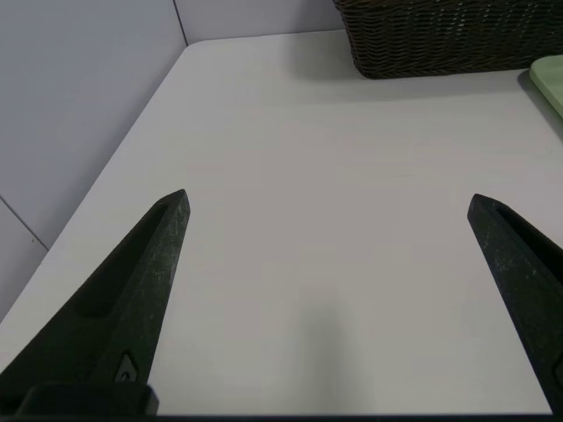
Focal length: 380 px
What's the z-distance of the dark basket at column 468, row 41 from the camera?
Approximately 378 millimetres.

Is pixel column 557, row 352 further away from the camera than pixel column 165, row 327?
No.

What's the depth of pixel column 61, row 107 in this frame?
Approximately 332 millimetres.

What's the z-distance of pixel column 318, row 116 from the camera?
Approximately 387 millimetres.

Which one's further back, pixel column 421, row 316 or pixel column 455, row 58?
Pixel column 455, row 58.

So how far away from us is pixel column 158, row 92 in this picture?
Approximately 475 millimetres.

